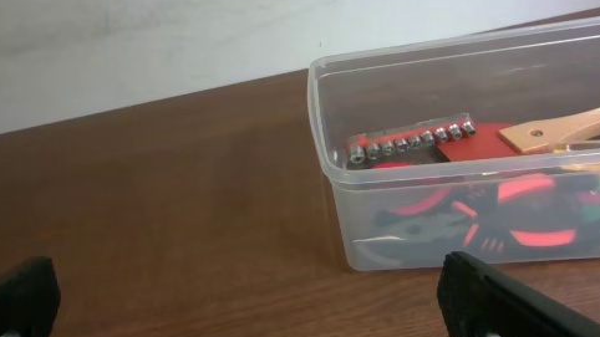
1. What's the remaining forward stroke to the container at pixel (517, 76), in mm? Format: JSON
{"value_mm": 288}
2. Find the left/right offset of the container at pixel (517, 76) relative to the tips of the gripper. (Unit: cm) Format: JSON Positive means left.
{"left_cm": -24.7}
